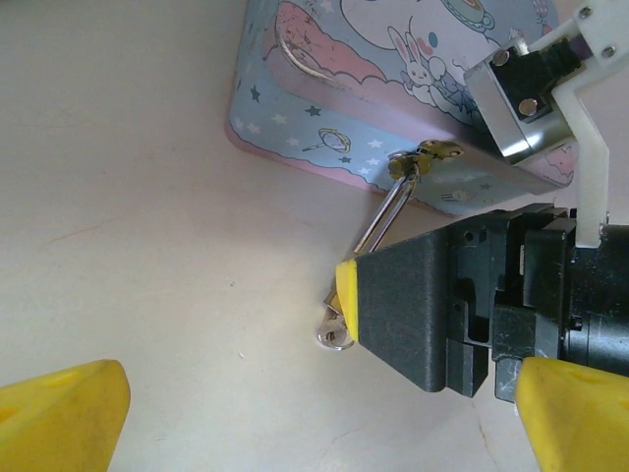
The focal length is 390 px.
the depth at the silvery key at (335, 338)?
Depth: 0.199m.
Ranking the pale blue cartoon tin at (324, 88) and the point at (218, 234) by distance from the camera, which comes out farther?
The point at (218, 234), I'd say.
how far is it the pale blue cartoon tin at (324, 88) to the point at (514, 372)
I'd say 0.111m.
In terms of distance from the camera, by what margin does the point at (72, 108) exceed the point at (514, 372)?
That's about 0.049m.
